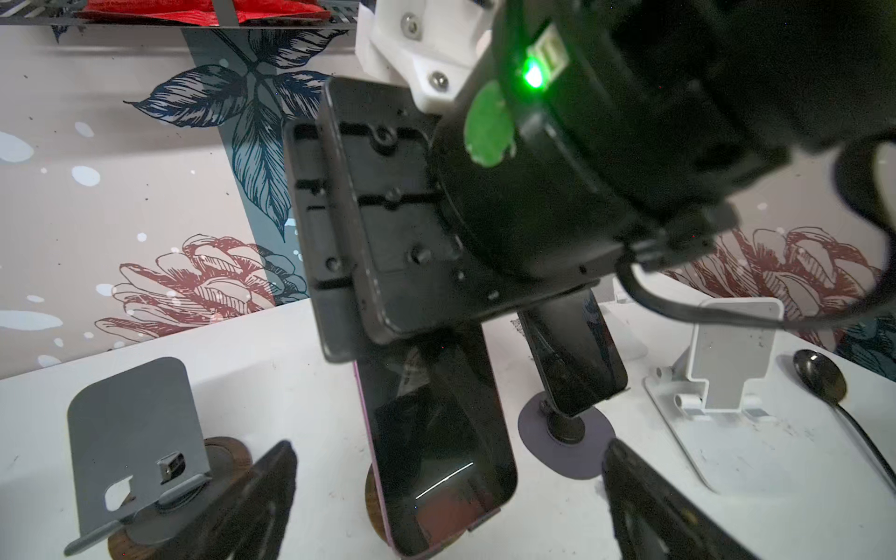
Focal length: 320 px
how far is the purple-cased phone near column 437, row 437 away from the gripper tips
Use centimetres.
~6.3 centimetres

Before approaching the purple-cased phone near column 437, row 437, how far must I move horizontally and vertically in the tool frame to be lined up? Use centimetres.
left by 0.3 centimetres, down by 4.7 centimetres

